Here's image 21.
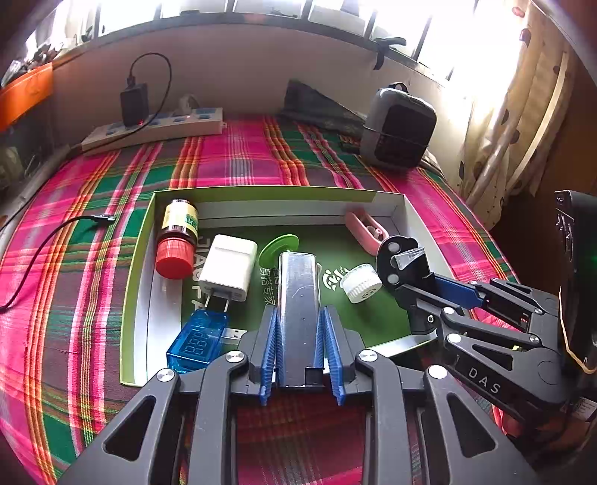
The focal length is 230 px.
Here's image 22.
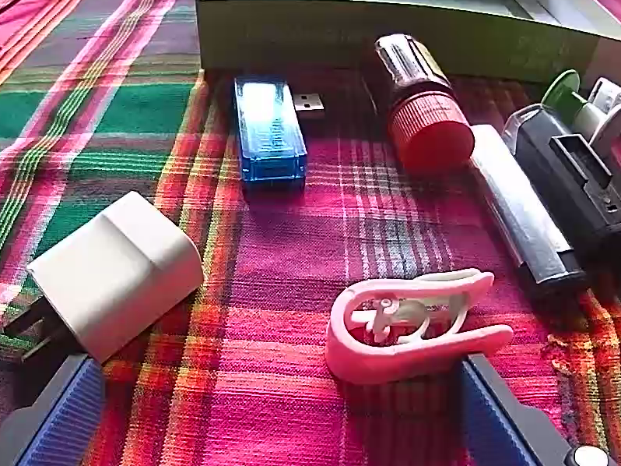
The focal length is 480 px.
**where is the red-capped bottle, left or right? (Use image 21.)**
left

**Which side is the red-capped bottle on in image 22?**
right

